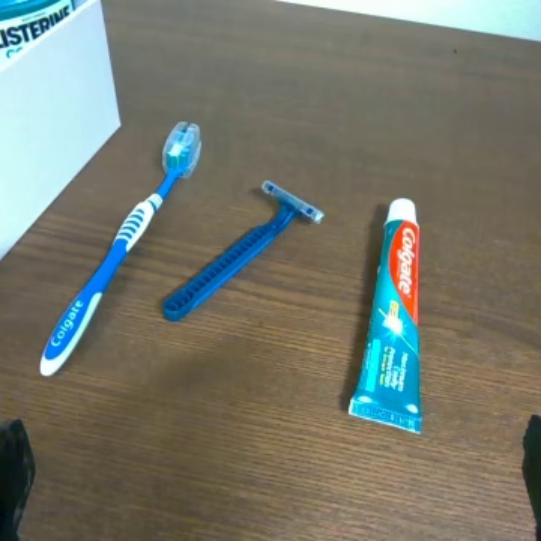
Between the claim that the toothpaste tube at (385, 403) is further left than the blue razor at (256, 241) and the claim that the blue razor at (256, 241) is further left than the toothpaste tube at (385, 403), which is mistaken, the first claim or the second claim? The first claim
Which direction, left or right, should a viewer glance to move from the blue razor at (256, 241) over to the toothpaste tube at (385, 403) in this picture? Right
Measuring distance in pixels from the image's bottom edge, which of the toothpaste tube at (385, 403) or the blue razor at (256, 241) is farther? The blue razor
Would turning the camera right reduce the error in centring the blue toothbrush at (182, 148)? No
